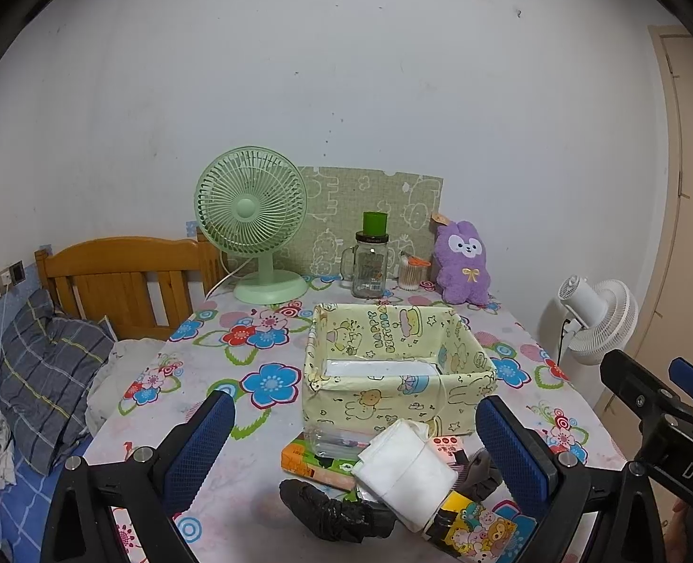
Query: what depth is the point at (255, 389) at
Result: Approx. 359 mm
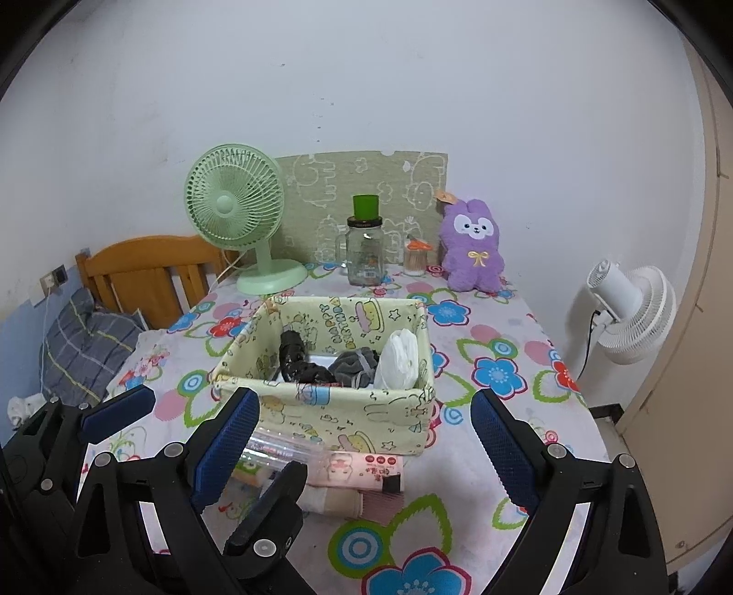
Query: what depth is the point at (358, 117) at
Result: Approx. 536 mm
